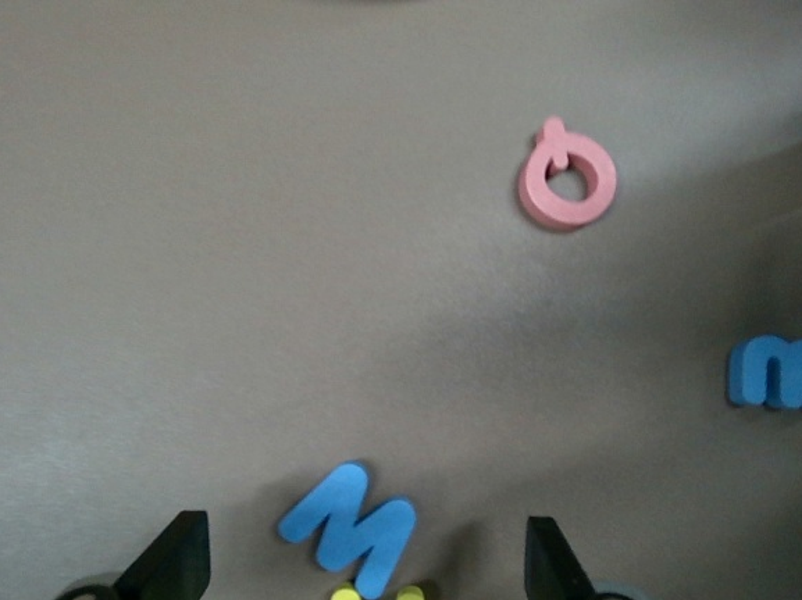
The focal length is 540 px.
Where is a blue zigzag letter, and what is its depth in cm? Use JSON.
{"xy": [377, 538], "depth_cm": 16.8}
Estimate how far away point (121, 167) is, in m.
0.184
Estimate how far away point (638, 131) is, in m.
0.197
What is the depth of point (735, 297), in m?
0.191
